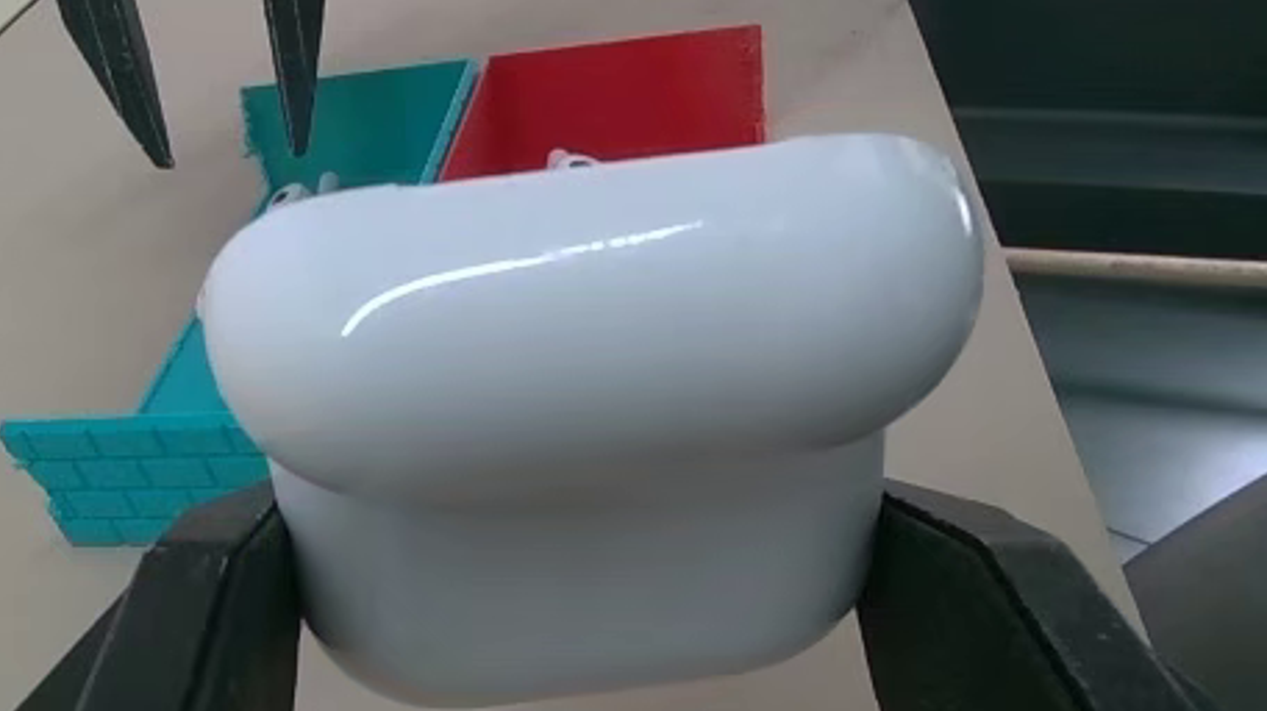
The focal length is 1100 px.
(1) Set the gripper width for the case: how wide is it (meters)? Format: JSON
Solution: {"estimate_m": 0.044}
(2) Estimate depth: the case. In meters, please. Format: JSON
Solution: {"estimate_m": 0.070}
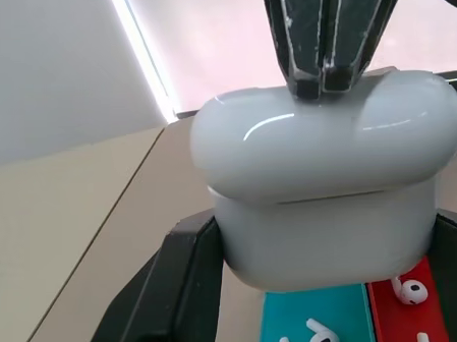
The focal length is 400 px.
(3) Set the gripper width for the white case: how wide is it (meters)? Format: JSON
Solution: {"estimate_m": 0.047}
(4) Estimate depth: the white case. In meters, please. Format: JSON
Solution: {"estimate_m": 0.074}
